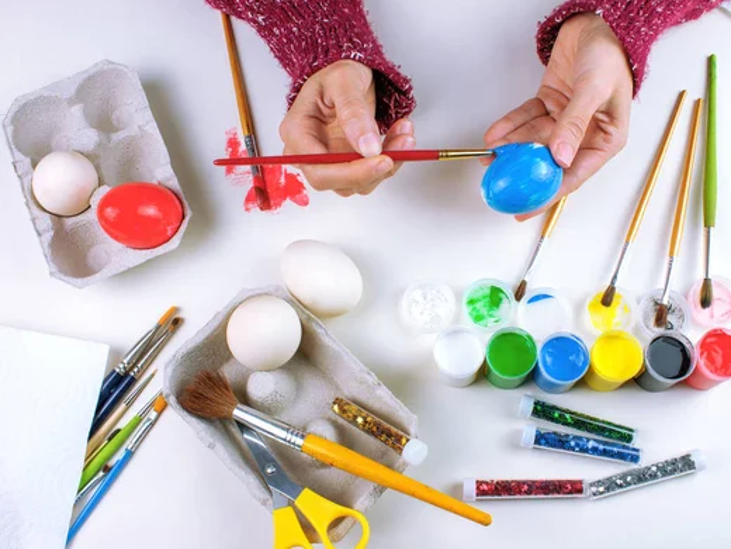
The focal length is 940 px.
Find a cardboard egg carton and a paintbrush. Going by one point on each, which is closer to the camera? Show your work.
Cardboard egg carton: pixel (300, 411), depth ≈ 66.1 cm
Paintbrush: pixel (325, 451), depth ≈ 58.5 cm
Comparison: 58.5 < 66.1
Answer: paintbrush
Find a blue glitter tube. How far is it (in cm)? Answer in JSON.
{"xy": [579, 445], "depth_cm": 65.5}
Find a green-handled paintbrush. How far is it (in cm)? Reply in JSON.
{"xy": [709, 179], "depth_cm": 71.4}
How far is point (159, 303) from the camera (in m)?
0.697
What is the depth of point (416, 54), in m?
0.760
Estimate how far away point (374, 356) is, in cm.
68.2
